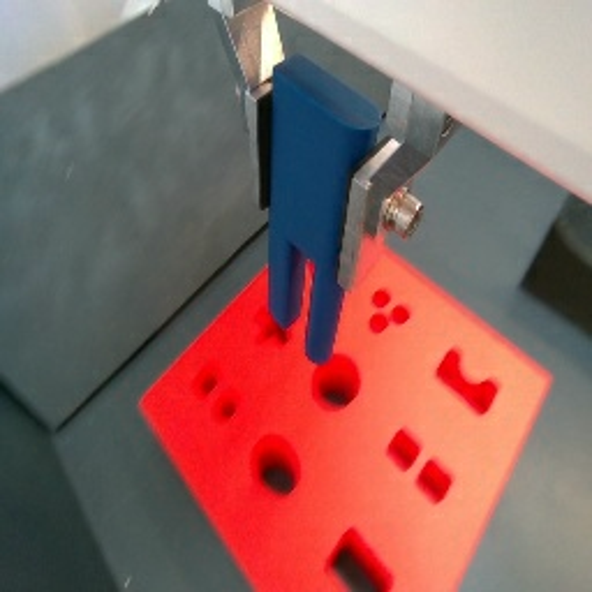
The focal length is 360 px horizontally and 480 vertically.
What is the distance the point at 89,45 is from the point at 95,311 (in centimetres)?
18.8

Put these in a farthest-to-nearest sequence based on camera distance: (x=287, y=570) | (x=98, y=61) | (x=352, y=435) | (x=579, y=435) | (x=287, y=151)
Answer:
(x=98, y=61), (x=579, y=435), (x=352, y=435), (x=287, y=570), (x=287, y=151)

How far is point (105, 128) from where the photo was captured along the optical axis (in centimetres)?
34.5

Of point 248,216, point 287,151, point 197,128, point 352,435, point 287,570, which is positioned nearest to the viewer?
point 287,151

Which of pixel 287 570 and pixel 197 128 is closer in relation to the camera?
pixel 287 570

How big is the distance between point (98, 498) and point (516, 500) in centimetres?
34.2

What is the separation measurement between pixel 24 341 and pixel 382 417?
1.014ft

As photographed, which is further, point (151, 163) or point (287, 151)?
point (151, 163)

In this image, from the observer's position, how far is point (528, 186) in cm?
44.8

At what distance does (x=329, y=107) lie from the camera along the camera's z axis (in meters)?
0.109

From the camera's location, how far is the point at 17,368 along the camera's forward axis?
313mm

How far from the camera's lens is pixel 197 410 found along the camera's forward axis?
0.281 metres

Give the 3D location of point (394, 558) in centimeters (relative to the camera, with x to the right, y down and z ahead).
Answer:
(6.6, 12.3, 22.7)

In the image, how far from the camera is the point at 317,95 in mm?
111

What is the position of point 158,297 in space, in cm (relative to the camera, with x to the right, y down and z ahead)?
(-13.4, -0.1, 37.1)

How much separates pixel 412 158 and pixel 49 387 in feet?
1.148

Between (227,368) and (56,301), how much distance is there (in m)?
0.170

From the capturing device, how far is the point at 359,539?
0.238 meters

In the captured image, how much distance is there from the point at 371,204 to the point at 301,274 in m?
0.060

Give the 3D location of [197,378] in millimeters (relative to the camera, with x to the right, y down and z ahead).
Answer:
(-75, 49, 298)

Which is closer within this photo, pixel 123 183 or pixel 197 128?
pixel 123 183

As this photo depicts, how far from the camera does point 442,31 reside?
7.0 centimetres

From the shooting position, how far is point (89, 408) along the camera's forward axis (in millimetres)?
342
